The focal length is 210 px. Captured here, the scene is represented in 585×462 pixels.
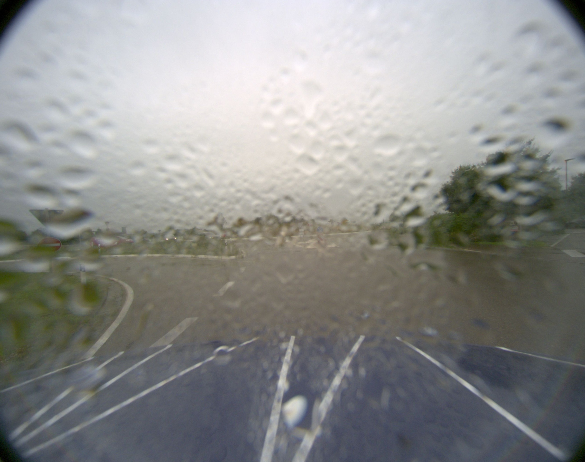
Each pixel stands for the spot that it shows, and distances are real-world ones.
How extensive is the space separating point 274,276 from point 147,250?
18258 millimetres

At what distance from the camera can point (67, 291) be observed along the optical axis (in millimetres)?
7709

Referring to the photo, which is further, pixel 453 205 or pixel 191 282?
pixel 453 205

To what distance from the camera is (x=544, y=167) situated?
39.7 feet

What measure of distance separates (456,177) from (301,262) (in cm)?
1809

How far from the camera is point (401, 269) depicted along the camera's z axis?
7.72 m

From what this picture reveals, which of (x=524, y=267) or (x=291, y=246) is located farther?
(x=291, y=246)

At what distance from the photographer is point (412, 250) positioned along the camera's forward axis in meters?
15.2

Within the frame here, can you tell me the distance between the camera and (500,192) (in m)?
12.2

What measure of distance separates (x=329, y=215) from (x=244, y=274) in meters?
10.1

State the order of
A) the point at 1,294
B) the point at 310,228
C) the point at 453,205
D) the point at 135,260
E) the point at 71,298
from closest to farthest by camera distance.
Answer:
the point at 71,298 < the point at 1,294 < the point at 135,260 < the point at 453,205 < the point at 310,228

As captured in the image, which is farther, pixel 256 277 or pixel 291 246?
pixel 291 246

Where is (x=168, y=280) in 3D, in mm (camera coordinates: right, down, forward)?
(-5259, 1956, 8599)

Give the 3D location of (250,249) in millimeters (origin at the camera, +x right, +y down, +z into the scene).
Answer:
(-3968, 1483, 18733)

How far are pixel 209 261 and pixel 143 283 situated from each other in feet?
21.2

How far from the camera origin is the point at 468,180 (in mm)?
13790

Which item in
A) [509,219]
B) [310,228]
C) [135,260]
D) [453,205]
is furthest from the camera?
[310,228]

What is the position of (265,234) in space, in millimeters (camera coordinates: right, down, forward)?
(-4709, 156, 34587)

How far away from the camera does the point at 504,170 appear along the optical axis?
12.7 meters

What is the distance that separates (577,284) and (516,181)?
32.4 feet

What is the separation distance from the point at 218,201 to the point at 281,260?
7.18m

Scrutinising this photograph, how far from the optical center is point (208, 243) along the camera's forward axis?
20.7 m

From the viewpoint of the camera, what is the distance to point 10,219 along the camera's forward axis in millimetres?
7016
